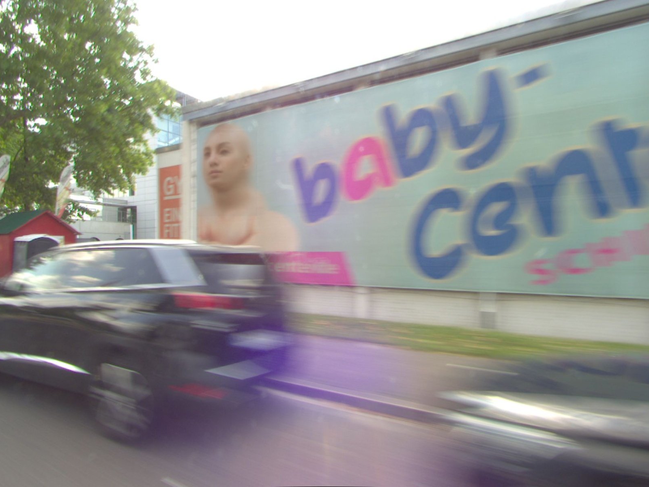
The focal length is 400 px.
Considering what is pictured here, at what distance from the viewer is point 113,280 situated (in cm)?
353

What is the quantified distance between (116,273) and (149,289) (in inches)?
16.9

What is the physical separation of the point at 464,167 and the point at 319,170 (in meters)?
4.70

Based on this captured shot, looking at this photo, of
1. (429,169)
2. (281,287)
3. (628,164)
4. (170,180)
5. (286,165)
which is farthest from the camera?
(170,180)

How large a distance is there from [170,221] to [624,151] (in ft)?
59.9

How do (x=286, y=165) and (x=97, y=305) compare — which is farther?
(x=286, y=165)

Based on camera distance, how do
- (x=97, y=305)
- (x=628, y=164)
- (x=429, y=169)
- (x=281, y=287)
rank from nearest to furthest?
(x=97, y=305), (x=281, y=287), (x=628, y=164), (x=429, y=169)

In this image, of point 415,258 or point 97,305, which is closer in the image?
point 97,305

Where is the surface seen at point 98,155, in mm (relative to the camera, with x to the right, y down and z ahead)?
(-10918, -4096, 19265)

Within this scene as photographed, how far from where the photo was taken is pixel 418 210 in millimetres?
11505

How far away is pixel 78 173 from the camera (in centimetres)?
2388

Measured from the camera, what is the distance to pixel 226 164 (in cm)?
1551

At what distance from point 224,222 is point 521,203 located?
10.4 m

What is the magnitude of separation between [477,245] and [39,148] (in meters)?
18.5

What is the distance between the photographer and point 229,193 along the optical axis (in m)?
15.4

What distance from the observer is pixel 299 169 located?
13765 mm

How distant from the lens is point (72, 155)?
2644 centimetres

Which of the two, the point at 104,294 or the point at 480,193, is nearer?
the point at 104,294

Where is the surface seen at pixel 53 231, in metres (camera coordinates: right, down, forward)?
(-11.66, -0.51, 17.13)

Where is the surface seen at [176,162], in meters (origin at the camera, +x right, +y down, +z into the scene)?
(-7.41, -3.86, 19.94)

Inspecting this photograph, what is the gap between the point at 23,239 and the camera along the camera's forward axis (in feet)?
51.0

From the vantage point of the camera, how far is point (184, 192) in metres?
16.3

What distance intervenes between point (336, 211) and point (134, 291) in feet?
32.4
